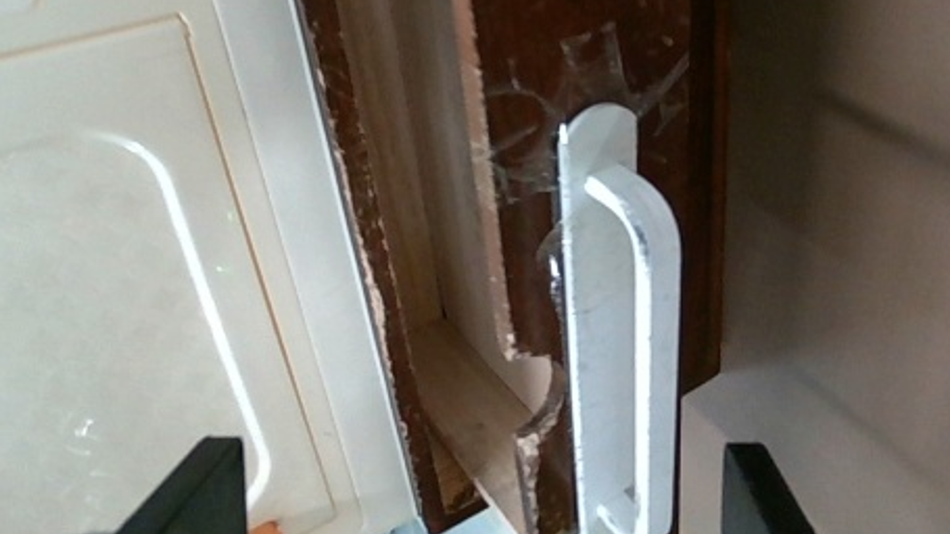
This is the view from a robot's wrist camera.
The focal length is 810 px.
**How far off is the white handle at [621, 230] from the hand's fingertips?
A: 1.9 in
B: 3.0 in
C: 1.2 in
D: 4.7 in**
D

**how far till the fingertips are even with the drawer at [510, 5]
A: 3.2 in
B: 2.0 in**
A

**For alignment with the drawer at [510, 5], how much vertical motion in the tool frame does the gripper need?
A: 3.2 in down
B: 3.2 in up**
B

**For the drawer at [510, 5], what's the left/right correction for the gripper? Use inches.**
0.2 in to the right

